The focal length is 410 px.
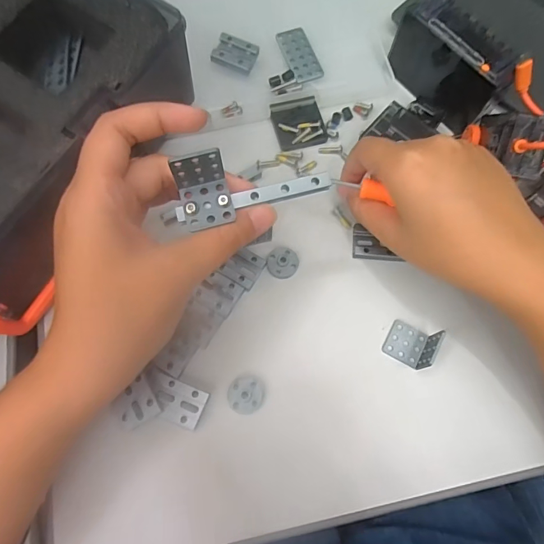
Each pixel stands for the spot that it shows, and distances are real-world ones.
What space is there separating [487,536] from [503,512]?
27 millimetres

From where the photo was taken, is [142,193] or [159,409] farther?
[159,409]

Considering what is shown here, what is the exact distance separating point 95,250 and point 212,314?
0.346 ft

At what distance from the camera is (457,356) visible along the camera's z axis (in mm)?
275

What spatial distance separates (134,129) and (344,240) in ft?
0.532

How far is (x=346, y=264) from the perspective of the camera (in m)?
0.291

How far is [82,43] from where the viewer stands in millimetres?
276

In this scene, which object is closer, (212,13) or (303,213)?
(303,213)

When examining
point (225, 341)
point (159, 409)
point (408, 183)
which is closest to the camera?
point (408, 183)

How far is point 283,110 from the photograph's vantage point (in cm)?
32.0

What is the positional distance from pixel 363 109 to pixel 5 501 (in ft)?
1.097

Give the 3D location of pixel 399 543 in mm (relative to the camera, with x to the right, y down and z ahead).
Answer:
(116, 247, 376)

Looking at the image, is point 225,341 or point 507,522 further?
point 507,522

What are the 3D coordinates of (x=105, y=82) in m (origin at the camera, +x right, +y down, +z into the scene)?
(-0.094, -0.107, 0.235)

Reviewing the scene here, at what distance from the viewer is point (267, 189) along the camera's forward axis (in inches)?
8.23

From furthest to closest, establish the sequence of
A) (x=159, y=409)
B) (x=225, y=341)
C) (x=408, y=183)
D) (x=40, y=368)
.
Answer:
(x=225, y=341) → (x=159, y=409) → (x=408, y=183) → (x=40, y=368)

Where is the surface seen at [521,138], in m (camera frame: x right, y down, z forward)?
(0.155, -0.083, 0.257)

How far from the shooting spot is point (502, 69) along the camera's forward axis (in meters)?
0.282

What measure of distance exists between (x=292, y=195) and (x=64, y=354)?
0.428ft

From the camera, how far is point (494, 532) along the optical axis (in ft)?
1.213

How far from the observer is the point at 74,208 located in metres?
0.174

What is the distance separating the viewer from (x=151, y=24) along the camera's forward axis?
0.804 feet

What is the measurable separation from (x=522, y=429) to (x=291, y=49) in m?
0.321
